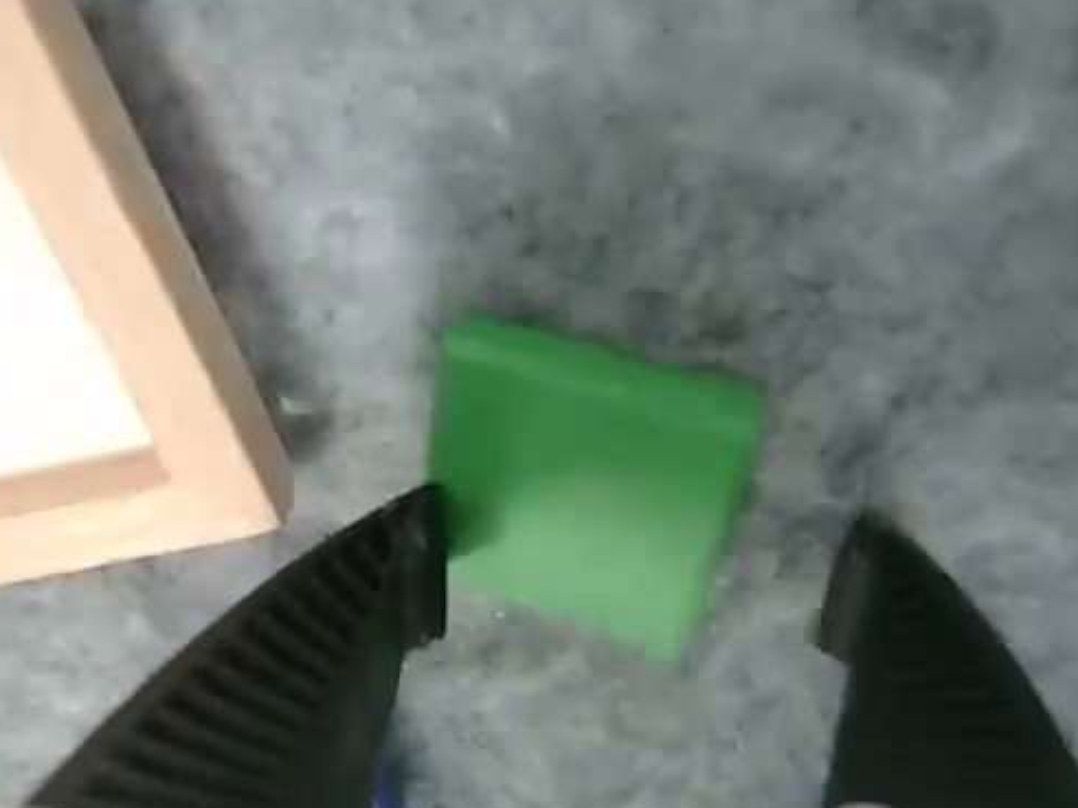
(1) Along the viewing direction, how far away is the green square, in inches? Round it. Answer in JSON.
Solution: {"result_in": 4}
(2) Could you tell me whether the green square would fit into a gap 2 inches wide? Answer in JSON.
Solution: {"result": true}
